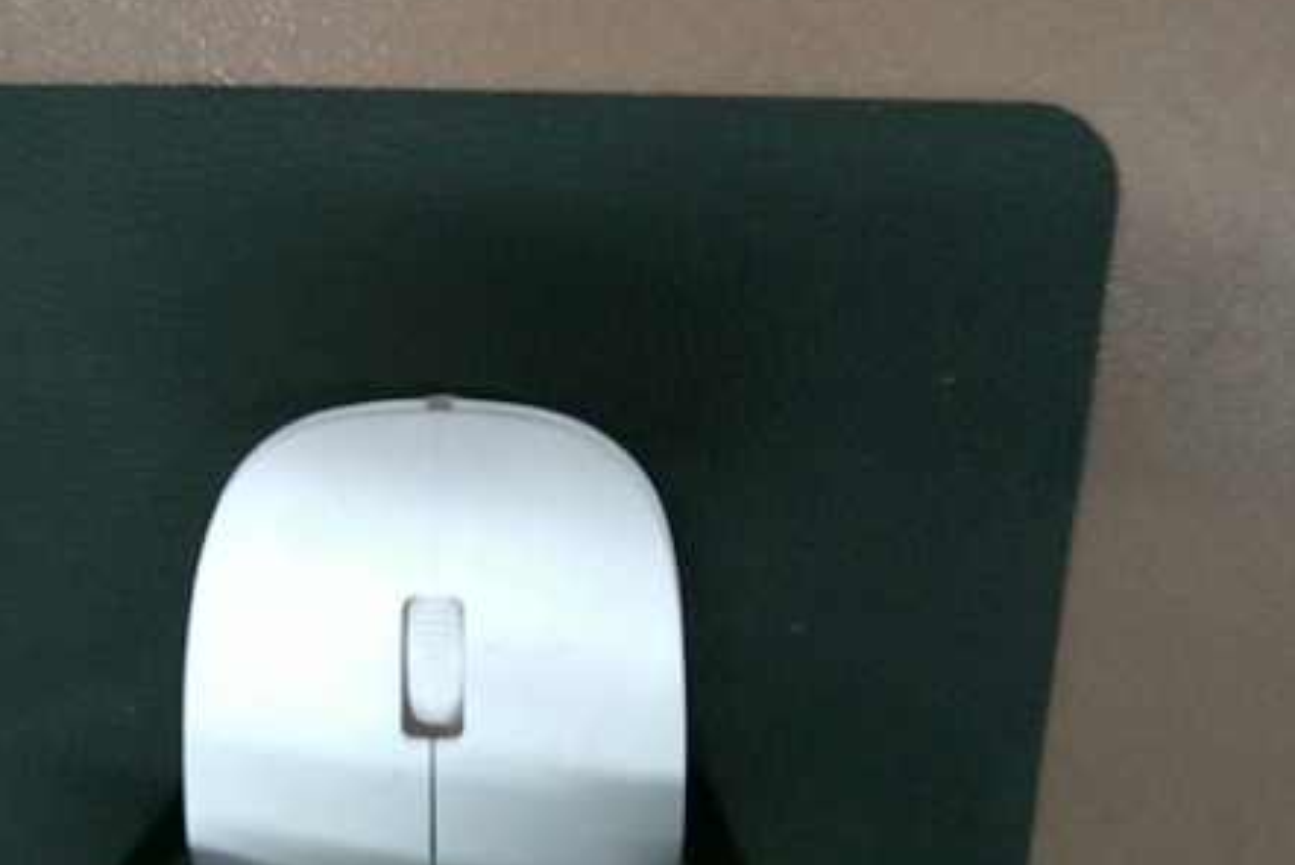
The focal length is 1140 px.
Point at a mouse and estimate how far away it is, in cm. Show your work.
Pixel: (435, 643)
Edges: (186, 762), (687, 762)
Size in pixels = 687 - 186 = 501 px
Actual size ≈ 5.8 cm
Depth = focal length * actual size / size in pixels = 1140 * 5.8 / 501 = 13.2 cm
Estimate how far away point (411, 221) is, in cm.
13.3
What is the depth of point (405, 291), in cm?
13.5
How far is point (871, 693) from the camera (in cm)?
14.6
